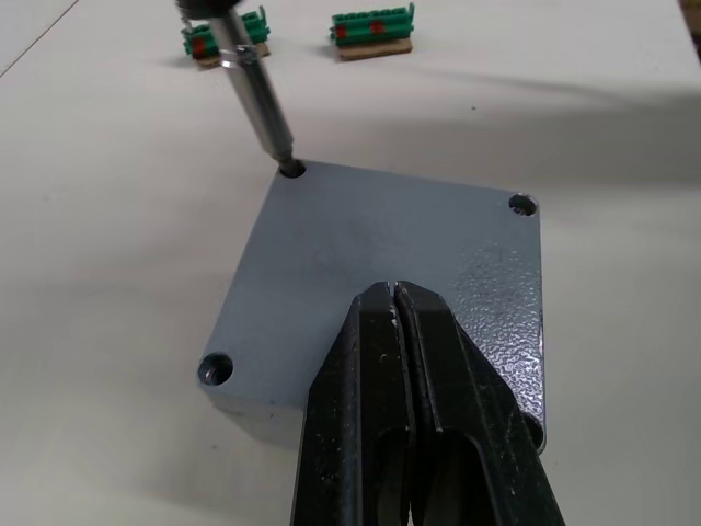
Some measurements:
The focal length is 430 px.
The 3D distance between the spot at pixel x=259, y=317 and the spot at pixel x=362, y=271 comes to 0.03 meters.
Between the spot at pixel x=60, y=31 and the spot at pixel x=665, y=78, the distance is 0.36 meters.
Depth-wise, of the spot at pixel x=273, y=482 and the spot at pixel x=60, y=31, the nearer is the spot at pixel x=273, y=482.
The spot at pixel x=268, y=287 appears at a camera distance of 0.10 meters.
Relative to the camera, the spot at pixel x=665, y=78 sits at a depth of 0.24 meters.
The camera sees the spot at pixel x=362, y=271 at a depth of 0.11 meters.
